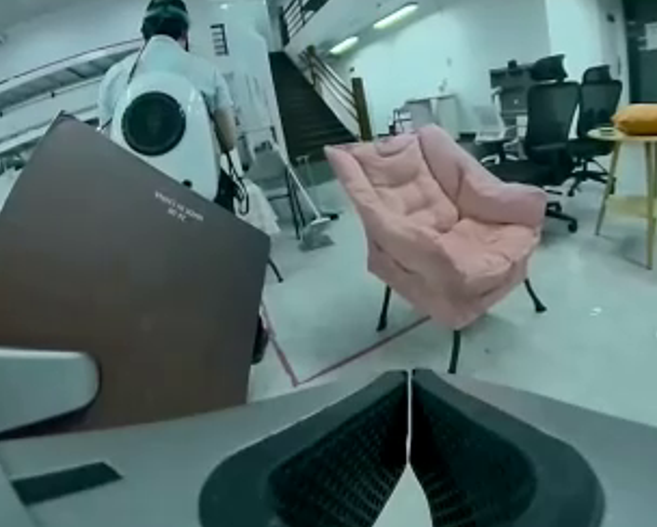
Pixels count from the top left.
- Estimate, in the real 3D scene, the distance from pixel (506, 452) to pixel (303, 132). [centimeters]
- Just about 607.5 centimeters.
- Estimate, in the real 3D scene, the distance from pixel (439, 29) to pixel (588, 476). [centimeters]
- Just about 569.9 centimeters.
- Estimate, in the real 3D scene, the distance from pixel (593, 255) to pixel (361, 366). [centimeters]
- Just about 145.8 centimeters.
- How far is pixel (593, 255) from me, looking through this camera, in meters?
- Roughly 1.505 meters from the viewpoint.
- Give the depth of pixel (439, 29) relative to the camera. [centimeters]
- It's roughly 408.6 centimeters from the lens.
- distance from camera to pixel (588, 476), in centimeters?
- 4.6 centimeters, roughly.
